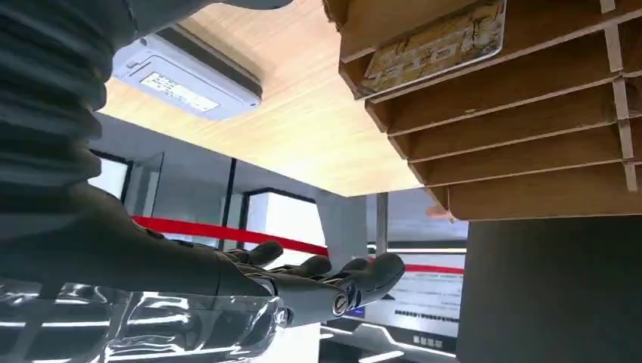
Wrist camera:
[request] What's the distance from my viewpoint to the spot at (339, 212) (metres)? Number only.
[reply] 1.547
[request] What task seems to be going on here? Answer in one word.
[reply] Packing
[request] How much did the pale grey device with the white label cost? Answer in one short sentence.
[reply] The photo can't show what the device cost.
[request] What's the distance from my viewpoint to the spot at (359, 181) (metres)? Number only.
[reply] 0.657
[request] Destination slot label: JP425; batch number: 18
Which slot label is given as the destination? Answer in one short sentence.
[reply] The destination slot label is JP425.
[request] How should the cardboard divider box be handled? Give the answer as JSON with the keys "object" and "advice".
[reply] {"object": "cardboard divider box", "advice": "Hold it by its outer walls, keep it level and avoid bending the thin dividers."}
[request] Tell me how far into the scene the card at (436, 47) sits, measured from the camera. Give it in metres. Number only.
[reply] 0.120
